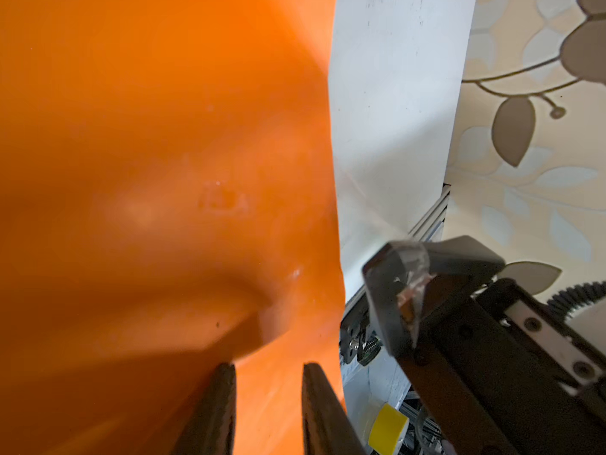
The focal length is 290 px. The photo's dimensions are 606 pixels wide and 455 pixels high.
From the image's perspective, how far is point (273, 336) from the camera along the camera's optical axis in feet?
0.35

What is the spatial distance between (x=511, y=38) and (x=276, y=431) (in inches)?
23.63

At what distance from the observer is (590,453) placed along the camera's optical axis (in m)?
0.12

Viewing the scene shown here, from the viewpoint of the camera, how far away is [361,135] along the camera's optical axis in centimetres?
27.4

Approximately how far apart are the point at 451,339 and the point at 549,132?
50.5 cm

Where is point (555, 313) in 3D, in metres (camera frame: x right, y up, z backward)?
(0.124, -0.039, -0.160)

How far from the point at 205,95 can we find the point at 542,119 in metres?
0.60

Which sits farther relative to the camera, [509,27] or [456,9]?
[509,27]

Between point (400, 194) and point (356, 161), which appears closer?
point (356, 161)

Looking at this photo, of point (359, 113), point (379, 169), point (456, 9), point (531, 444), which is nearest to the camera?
point (531, 444)

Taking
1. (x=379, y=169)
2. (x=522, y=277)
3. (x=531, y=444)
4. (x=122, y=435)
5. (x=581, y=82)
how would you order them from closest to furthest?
(x=122, y=435) < (x=531, y=444) < (x=379, y=169) < (x=581, y=82) < (x=522, y=277)

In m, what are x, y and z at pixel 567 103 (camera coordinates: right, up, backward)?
(0.390, 0.175, -0.469)

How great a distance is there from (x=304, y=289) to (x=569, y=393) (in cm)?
11.5

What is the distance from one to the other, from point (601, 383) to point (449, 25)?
0.39 metres

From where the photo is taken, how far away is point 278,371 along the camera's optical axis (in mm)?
114

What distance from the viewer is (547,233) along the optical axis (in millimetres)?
554

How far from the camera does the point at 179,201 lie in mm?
61

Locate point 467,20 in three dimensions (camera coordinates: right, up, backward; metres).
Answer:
(0.229, 0.273, -0.420)

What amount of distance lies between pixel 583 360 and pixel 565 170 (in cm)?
49.7

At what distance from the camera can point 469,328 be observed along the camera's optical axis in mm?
152

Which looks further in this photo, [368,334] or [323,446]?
[368,334]

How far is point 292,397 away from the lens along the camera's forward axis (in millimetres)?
127

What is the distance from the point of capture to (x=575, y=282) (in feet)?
1.84
